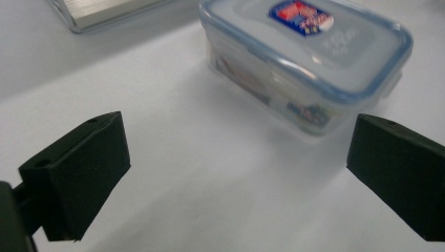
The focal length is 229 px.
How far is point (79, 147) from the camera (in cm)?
6.6
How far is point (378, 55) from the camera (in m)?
0.135
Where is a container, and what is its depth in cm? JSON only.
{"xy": [306, 65], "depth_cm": 12.9}
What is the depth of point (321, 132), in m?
0.155
